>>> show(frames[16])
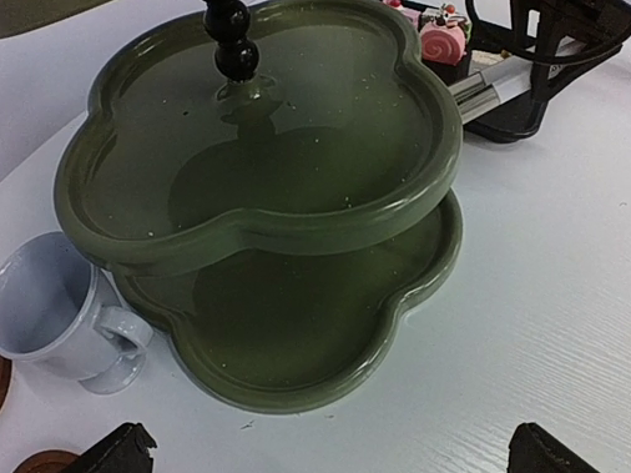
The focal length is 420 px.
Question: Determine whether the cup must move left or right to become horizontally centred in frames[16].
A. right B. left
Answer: A

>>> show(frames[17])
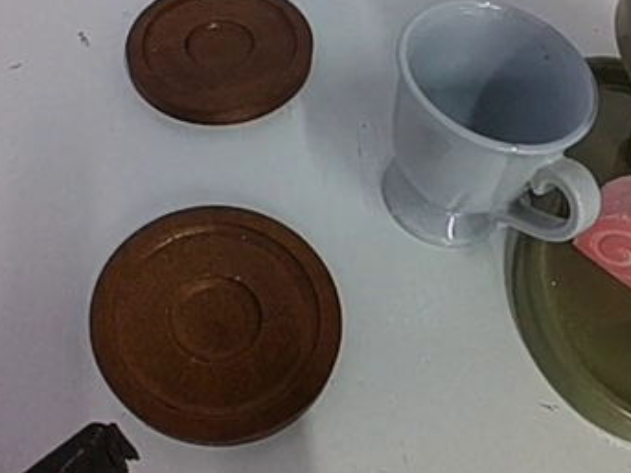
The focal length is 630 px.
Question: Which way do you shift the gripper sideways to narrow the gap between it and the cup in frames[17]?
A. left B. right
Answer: B

